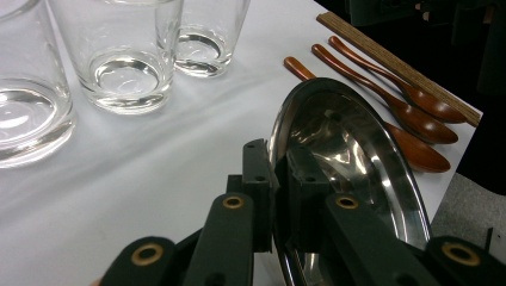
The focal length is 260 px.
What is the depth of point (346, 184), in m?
0.18
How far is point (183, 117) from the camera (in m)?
0.20
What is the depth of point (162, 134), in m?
0.19
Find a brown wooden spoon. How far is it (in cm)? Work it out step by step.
Position in the image: (434, 106)
Endpoints: (328, 42), (461, 122)
Size in the image = √((461 − 328)² + (122 − 42)²) = 155 px
Real size ≈ 18.3 cm
Depth = focal length × real size / size in the image = 260 × 18.3 / 155 = 30.7 cm
